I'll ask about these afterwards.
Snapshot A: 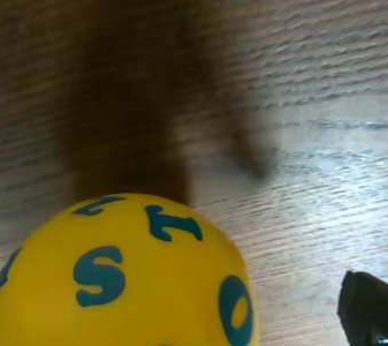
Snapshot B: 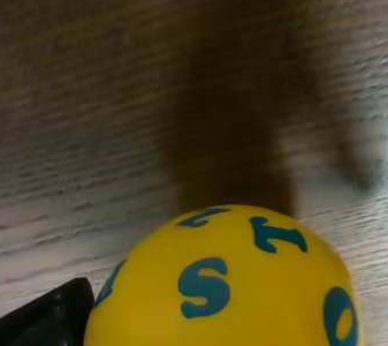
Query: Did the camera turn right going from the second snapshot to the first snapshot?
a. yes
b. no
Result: a.
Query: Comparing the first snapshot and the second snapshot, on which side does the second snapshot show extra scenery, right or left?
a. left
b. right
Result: a.
